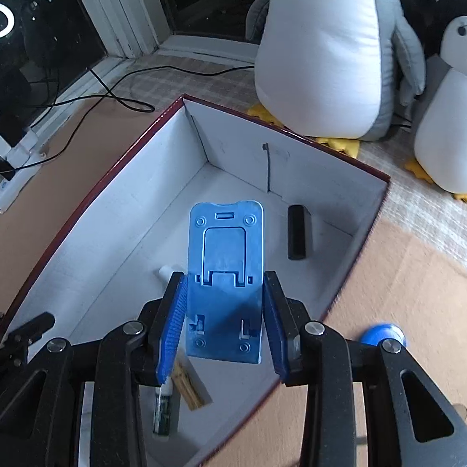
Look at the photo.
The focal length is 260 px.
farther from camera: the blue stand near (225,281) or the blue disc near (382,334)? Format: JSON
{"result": "blue disc"}
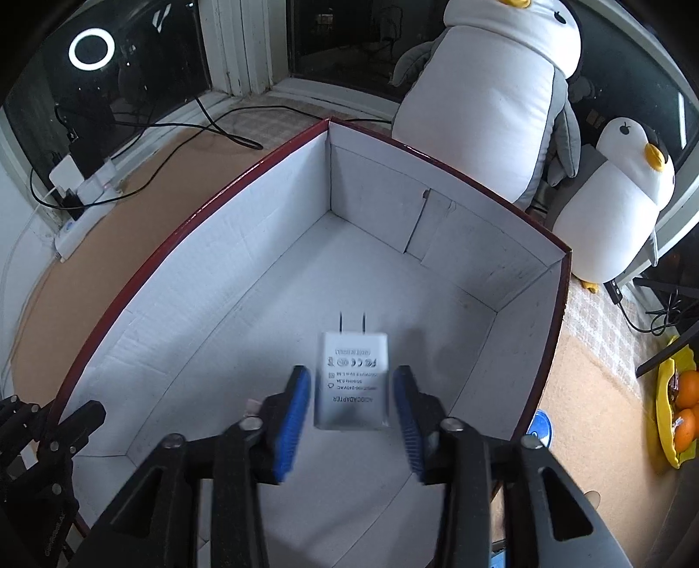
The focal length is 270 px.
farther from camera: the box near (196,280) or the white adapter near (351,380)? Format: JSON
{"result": "box"}
